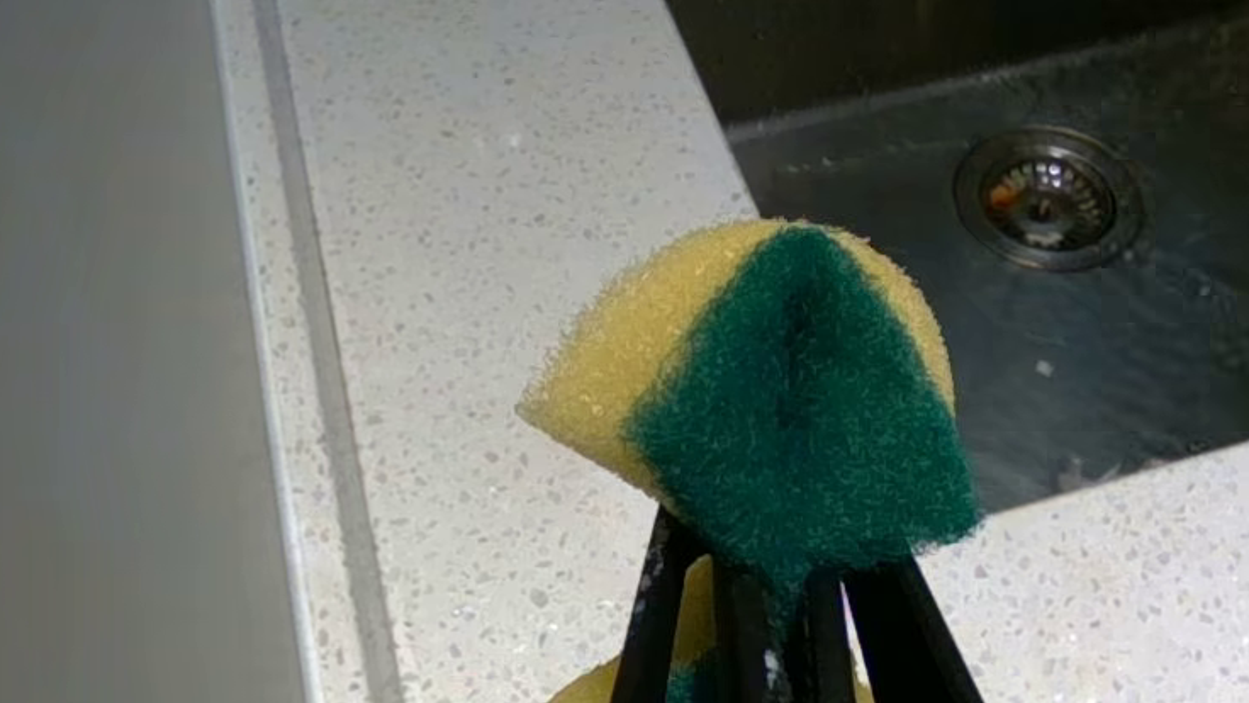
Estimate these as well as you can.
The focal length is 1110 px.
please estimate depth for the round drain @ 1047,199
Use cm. 69.7 cm
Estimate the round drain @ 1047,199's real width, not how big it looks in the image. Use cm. 11.7 cm
